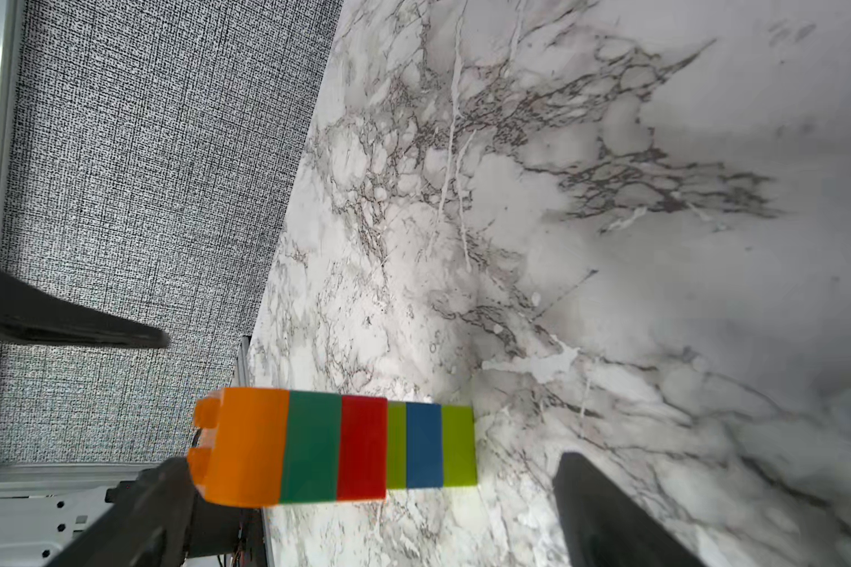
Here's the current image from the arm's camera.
Which way should I jog the tool to line it up with the green brick near (313, 426), left or right?
Answer: left
How far does the hand need to go straight ahead to be even with the green brick near (313, 426), in cm? Just the number.
Answer: 3.6
